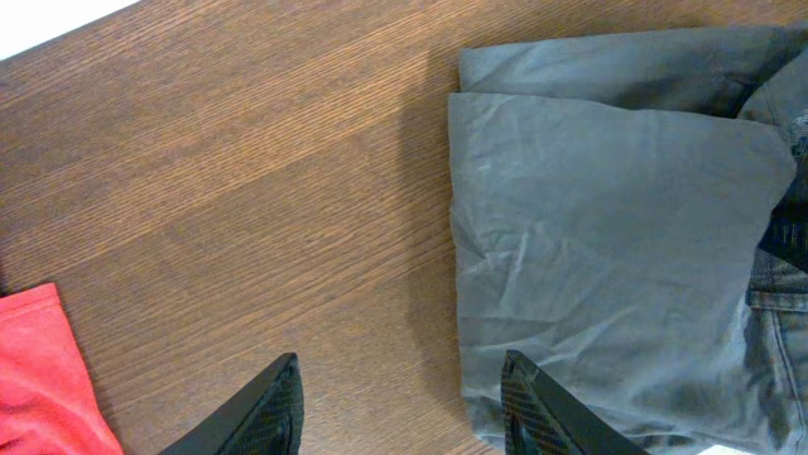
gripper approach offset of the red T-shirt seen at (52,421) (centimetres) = 11
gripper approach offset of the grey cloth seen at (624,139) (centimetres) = 18
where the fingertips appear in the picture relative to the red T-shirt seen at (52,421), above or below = above
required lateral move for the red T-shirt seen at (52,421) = left
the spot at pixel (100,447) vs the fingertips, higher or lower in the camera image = lower
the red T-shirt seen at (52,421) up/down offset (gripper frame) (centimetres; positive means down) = 16
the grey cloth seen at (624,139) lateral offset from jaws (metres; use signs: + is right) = 0.14
